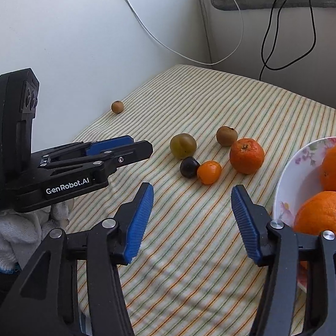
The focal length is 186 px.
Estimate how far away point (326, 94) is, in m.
0.35
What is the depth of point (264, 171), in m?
0.20
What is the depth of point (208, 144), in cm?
24.9
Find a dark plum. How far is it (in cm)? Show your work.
Location: (188, 167)
Opposite edges: (186, 177), (192, 157)
Size in the image = sqrt((192 - 186)^2 + (177 - 157)^2) = 21 px
Physical size ≈ 2.5 cm
Depth = focal length * physical size / size in the image = 186 * 2.5 / 21 = 22.1 cm
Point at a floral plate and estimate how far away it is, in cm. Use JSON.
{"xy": [286, 186], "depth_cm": 15.6}
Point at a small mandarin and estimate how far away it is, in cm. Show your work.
Location: (209, 172)
Opposite edges: (199, 180), (219, 164)
Size in the image = sqrt((219 - 199)^2 + (180 - 164)^2) = 26 px
Physical size ≈ 2.8 cm
Depth = focal length * physical size / size in the image = 186 * 2.8 / 26 = 20.0 cm
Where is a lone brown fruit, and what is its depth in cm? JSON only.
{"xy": [118, 106], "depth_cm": 34.3}
